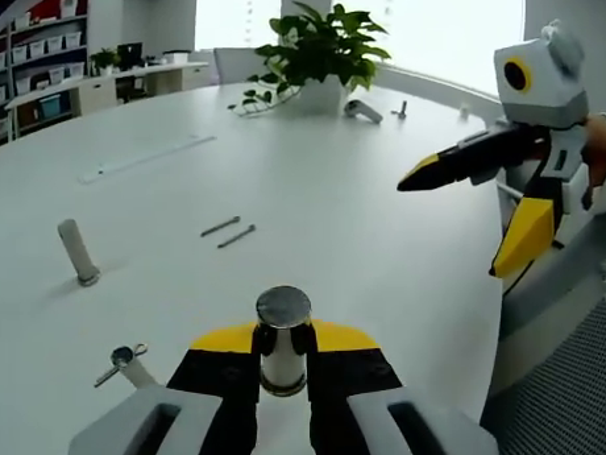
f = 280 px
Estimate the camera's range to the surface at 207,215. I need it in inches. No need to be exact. 13 inches.
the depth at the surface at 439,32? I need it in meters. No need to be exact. 1.67 meters.
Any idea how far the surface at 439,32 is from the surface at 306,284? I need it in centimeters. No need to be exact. 242 centimeters.
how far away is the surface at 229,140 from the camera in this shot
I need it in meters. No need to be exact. 0.54 meters.
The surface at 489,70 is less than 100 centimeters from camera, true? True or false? False.
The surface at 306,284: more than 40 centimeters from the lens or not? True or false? False.
